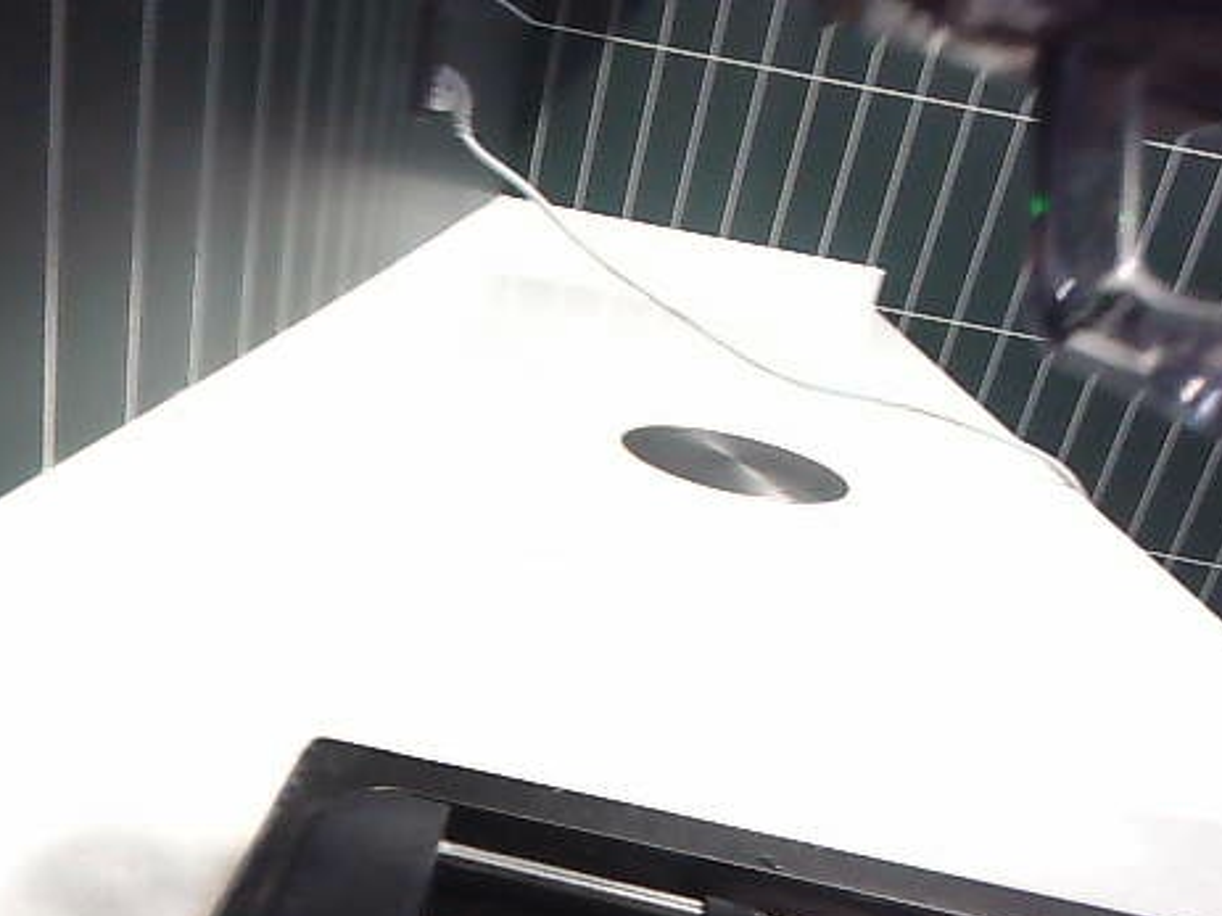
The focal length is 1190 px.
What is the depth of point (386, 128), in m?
0.904
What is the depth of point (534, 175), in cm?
182.9
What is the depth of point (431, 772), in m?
0.402
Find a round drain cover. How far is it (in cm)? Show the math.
Location: (735, 463)
Edge pixels: (624, 436), (846, 492)
Apparent size = √((846 − 624)² + (492 − 436)²) = 229 px
Actual size ≈ 16.4 cm
Distance = focal length × actual size / apparent size = 1190 × 16.4 / 229 = 85.2 cm
